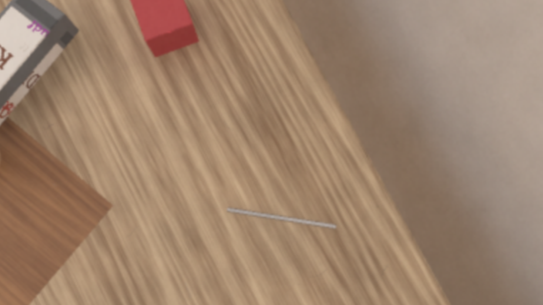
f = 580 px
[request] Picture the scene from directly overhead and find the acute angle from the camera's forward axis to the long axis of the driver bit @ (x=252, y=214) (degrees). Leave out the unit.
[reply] 79
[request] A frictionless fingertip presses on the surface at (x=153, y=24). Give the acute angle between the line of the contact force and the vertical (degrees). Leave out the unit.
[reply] 0
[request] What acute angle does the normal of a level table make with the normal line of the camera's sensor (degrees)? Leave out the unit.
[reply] 10
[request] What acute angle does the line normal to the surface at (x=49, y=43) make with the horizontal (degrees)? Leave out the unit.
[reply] 1
